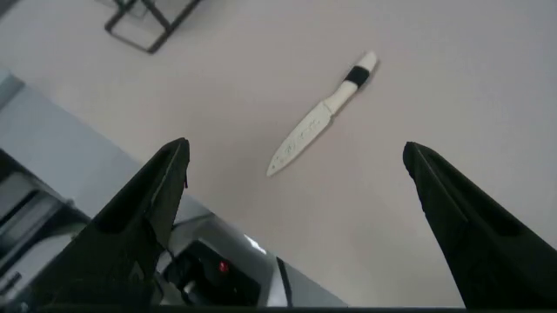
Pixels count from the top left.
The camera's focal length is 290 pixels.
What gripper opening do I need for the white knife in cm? 2.8 cm
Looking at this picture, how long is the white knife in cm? 20.0 cm
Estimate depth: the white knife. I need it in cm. 34.6 cm
